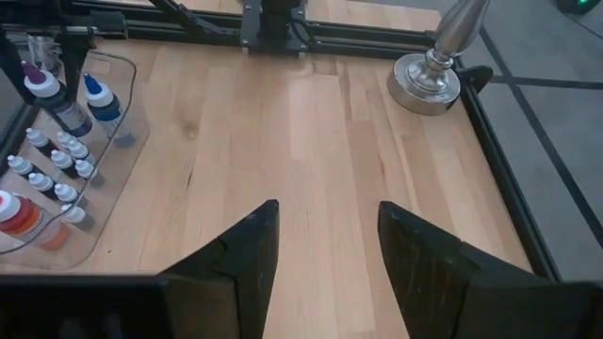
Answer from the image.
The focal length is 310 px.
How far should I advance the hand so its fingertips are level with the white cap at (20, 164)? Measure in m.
Around 0.242 m to go.
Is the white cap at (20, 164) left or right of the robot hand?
I'm going with left.
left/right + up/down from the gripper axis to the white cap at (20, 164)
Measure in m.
It's 0.344 m to the left and 0.067 m down in the gripper's frame.
